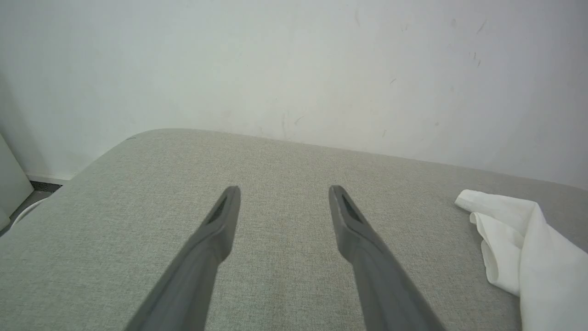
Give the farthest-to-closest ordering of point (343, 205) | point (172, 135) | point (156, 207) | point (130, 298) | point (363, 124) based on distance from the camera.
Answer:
point (363, 124), point (172, 135), point (156, 207), point (130, 298), point (343, 205)

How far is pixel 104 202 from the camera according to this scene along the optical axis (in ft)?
0.84

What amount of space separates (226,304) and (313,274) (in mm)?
75

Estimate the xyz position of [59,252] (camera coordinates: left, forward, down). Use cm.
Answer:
(21.3, 19.8, 8.4)

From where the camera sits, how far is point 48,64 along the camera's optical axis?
1.690ft

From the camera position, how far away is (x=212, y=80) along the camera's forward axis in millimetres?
530

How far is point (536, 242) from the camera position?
0.22m

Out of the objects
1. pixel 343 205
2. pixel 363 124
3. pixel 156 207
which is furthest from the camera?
pixel 363 124

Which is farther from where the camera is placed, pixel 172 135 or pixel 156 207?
pixel 172 135

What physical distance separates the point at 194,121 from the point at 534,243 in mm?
655

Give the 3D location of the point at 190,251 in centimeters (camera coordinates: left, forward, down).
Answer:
(3.2, 7.1, 2.9)

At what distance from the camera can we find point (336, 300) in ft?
0.60

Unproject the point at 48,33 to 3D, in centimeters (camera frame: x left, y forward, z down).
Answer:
(55.2, 47.7, -29.0)

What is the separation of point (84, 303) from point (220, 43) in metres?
0.48

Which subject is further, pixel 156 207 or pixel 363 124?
pixel 363 124

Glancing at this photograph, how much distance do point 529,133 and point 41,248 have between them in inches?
38.24

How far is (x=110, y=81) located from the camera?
53.6 centimetres

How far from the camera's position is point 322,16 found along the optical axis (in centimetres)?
45.4

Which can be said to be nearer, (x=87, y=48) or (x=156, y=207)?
(x=156, y=207)

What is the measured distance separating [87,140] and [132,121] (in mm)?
168

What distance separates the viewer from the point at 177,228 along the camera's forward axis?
22.8cm

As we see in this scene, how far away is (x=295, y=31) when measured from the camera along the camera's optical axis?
0.47 meters

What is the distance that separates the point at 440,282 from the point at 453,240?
0.07m
